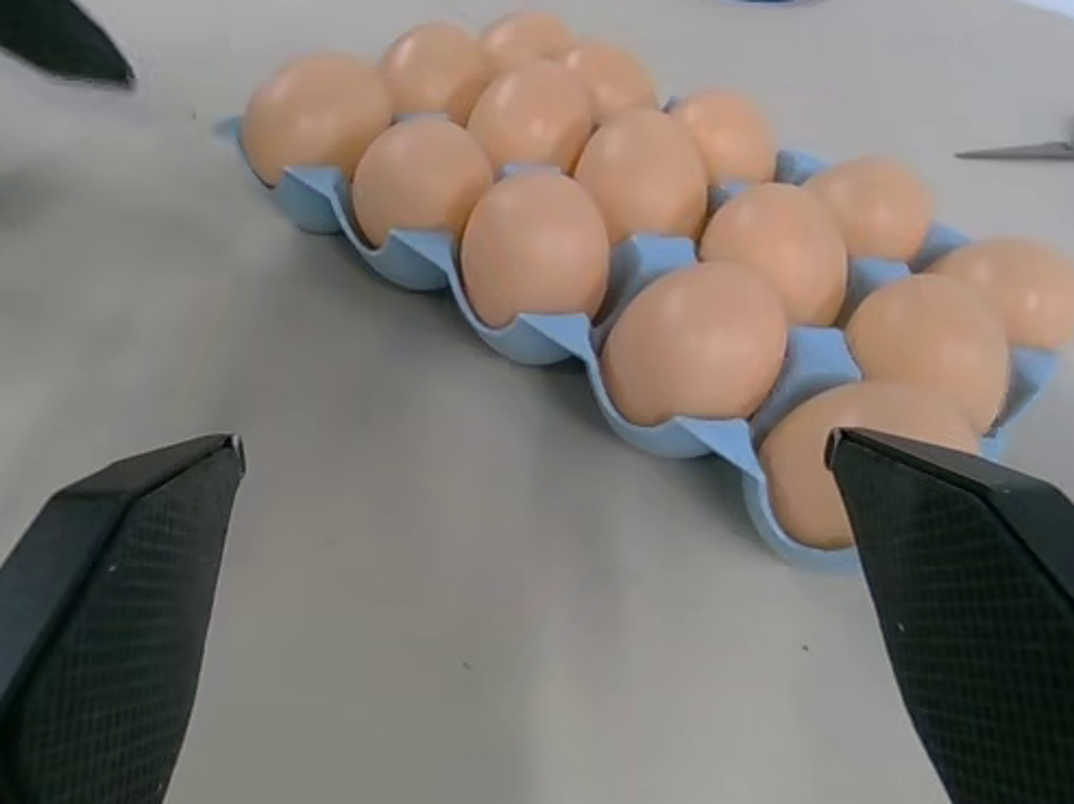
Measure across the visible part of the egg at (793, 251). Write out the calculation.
Real size ≈ 4.0 cm
Opposite edges: (727, 203), (843, 288)
Size in pixels = √((843 − 727)² + (288 − 203)²) = 144 px
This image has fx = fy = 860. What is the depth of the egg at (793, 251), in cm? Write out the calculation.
Depth = focal length × real size / size in pixels = 860 × 4.0 / 144 = 23.9 cm
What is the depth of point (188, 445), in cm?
9.6
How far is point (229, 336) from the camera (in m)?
0.252
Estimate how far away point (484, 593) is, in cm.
19.8
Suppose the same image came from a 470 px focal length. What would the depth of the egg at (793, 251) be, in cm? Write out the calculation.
Depth = focal length × real size / size in pixels = 470 × 4.0 / 144 = 13.1 cm
